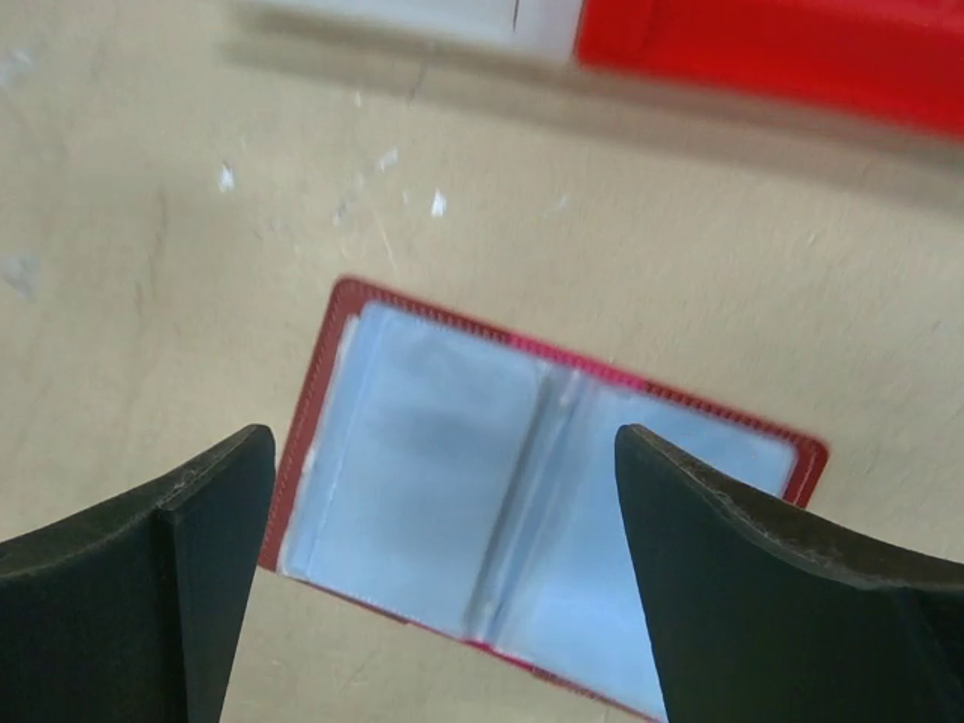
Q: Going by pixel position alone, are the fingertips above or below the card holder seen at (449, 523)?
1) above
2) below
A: 1) above
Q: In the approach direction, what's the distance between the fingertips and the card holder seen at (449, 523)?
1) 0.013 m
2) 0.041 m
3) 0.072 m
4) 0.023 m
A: 1) 0.013 m
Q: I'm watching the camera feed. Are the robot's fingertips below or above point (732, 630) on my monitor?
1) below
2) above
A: 2) above
